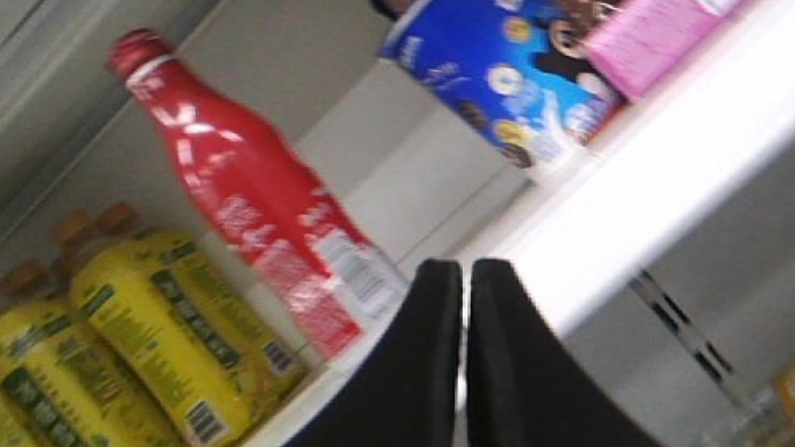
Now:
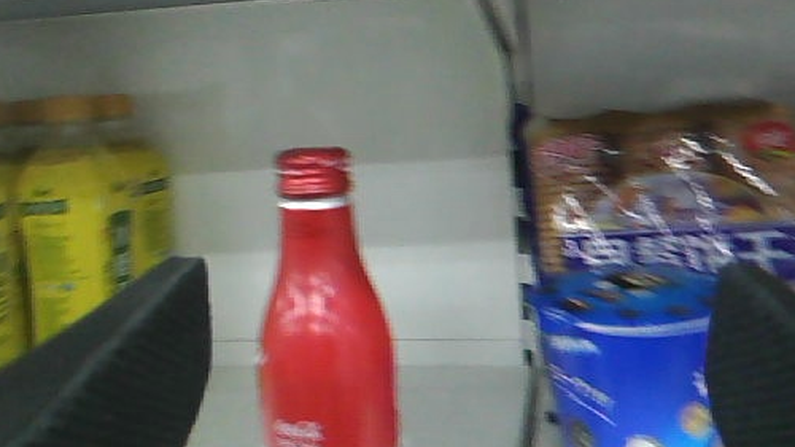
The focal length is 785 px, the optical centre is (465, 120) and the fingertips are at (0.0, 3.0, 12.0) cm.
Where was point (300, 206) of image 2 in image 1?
[137, 78]
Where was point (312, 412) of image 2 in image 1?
[229, 189]
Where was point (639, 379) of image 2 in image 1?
[461, 31]
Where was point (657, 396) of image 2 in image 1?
[481, 33]
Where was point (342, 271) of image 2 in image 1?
[193, 96]
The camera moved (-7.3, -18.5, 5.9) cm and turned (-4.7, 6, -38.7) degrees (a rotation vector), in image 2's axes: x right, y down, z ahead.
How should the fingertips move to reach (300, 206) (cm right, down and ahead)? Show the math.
In image 1: (137, 78)
Lens distortion: small
With the camera's turn undone = (137, 78) rotated by (4.7, -6, 38.7) degrees = (163, -223)
Parallax in y = -223 − 206 = -429 px
Pixels from centre = -223 − 120 = -343 px
Depth = (focal length × move down − pixels from centre × move ahead) ÷ parallax = (785 × (-18.5) − (-343) × 5.9) ÷ (-429) = (-14522.5 − (-2023.7)) ÷ (-429) = -12498.8 ÷ (-429) = 29.1 cm
Right of the camera = (x − centre x) × depth ÷ focal length = (300 − 465) × 29.1 ÷ 785 = -6.1 cm
Down from the camera = (y − centre y) × depth ÷ focal length = (206 − 120) × 29.1 ÷ 785 = 3.2 cm
From the fingertips = (right, down, depth) − fingertips = (-6.1, 3.2, 29.1) − (0.0, 3.0, 12.0) = (-6.1, 0.2, 17.1) cm
Between the fingers? no
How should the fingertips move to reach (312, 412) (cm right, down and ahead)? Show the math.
In image 1: (229, 189)
Lens distortion: small
With the camera's turn undone = (229, 189) rotated by (4.7, -6, 38.7) degrees = (171, -66)
Parallax in y = -66 − 412 = -478 px
Pixels from centre = -66 − 120 = -186 px
Depth = (focal length × move down − pixels from centre × move ahead) ÷ parallax = (785 × (-18.5) − (-186) × 5.9) ÷ (-478) = (-14522.5 − (-1097.4)) ÷ (-478) = -13425.1 ÷ (-478) = 28.1 cm
Right of the camera = (x − centre x) × depth ÷ focal length = (312 − 465) × 28.1 ÷ 785 = -5.5 cm
Down from the camera = (y − centre y) × depth ÷ focal length = (412 − 120) × 28.1 ÷ 785 = 10.5 cm
From the fingertips = (right, down, depth) − fingertips = (-5.5, 10.5, 28.1) − (0.0, 3.0, 12.0) = (-5.5, 7.5, 16.1) cm
Between the fingers? no
